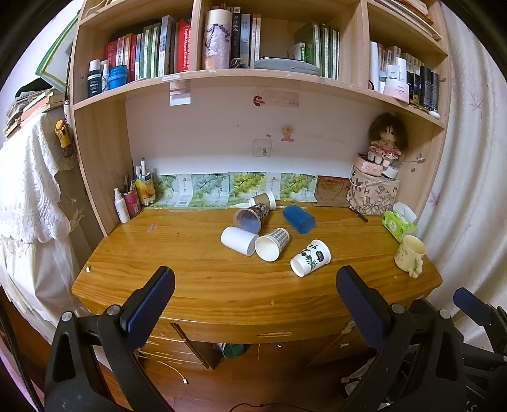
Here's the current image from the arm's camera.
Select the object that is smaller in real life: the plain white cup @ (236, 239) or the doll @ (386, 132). The plain white cup.
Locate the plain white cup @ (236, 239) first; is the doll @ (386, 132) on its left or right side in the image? Right.
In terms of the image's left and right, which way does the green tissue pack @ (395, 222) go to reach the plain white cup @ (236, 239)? Left.
